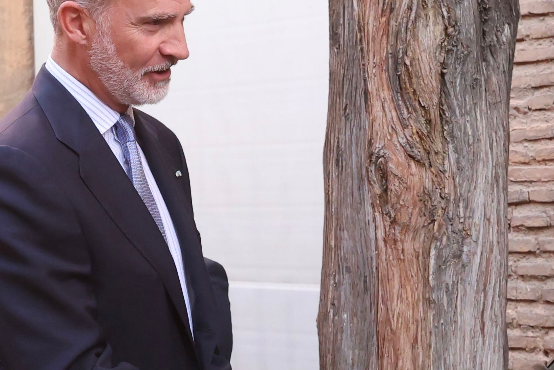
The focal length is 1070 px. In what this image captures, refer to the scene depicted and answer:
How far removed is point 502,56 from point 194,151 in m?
3.35

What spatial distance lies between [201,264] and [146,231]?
226 millimetres

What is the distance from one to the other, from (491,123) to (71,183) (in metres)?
0.94

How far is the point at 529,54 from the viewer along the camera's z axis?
399 cm

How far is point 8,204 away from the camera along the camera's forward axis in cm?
203

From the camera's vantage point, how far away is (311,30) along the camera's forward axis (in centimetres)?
502

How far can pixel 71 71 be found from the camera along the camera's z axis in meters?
2.29

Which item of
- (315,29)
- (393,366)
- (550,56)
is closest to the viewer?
(393,366)

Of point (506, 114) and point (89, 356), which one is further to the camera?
point (506, 114)

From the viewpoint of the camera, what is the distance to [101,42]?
2.24 m

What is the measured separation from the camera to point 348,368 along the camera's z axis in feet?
8.63

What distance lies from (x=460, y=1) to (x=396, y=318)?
0.71m

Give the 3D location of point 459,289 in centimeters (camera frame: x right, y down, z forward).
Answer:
(41, 23, 237)

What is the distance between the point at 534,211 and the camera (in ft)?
13.0

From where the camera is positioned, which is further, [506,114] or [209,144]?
[209,144]

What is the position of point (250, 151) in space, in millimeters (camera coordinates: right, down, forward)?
(-131, -165, 5354)

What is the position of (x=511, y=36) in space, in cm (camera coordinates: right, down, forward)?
(53, -34, 243)

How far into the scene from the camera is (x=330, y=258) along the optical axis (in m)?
2.75

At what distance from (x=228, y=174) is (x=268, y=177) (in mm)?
284

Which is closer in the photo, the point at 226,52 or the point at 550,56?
the point at 550,56

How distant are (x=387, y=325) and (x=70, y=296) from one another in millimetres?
758

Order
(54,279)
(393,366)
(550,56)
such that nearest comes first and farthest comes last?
(54,279) < (393,366) < (550,56)

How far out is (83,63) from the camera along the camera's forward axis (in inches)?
89.4
